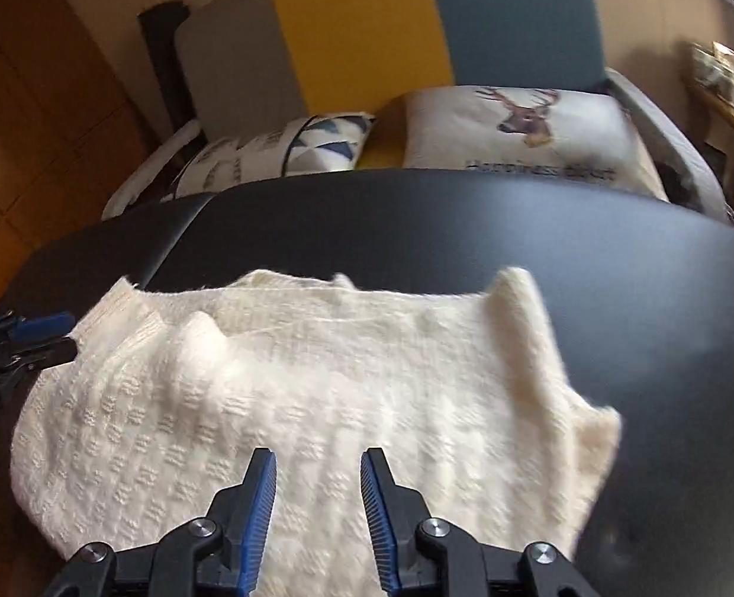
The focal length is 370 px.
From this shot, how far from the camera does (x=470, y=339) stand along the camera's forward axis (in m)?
0.217

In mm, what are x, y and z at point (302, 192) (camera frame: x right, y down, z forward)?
(-70, -122, 399)

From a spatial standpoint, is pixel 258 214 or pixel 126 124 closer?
pixel 258 214

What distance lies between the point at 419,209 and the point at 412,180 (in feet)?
0.180

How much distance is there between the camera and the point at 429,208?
0.332 meters

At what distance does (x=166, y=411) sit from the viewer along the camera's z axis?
19.7 centimetres

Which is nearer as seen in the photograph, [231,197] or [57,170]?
[231,197]

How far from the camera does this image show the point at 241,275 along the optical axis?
1.075ft

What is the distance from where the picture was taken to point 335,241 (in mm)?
329

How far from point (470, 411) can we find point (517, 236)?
0.555 feet

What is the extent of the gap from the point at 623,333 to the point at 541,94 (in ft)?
1.929

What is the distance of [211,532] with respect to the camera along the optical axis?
6.3cm

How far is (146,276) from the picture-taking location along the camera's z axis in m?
0.376

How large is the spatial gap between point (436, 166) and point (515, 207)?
1.102 feet

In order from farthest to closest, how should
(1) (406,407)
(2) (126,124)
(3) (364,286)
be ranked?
(2) (126,124) > (3) (364,286) > (1) (406,407)

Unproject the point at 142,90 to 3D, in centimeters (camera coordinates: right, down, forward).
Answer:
(-86.9, -92.7, 113.4)

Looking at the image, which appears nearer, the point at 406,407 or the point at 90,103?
the point at 406,407

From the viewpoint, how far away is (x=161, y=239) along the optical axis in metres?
0.423

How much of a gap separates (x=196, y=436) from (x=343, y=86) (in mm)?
868

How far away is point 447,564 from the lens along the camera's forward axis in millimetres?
61

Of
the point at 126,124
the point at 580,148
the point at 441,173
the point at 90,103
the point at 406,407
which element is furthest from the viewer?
the point at 126,124

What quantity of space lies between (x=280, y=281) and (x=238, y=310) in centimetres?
4.3

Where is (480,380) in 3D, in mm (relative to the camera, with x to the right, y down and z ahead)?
(66, 44, 198)
